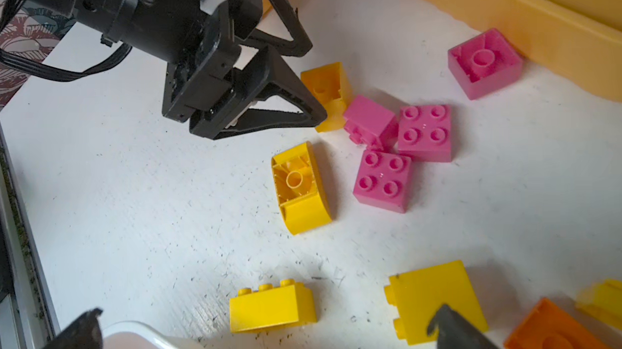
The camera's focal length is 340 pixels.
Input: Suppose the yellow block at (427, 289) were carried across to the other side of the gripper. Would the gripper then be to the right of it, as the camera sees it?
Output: yes
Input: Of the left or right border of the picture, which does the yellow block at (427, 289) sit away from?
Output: left
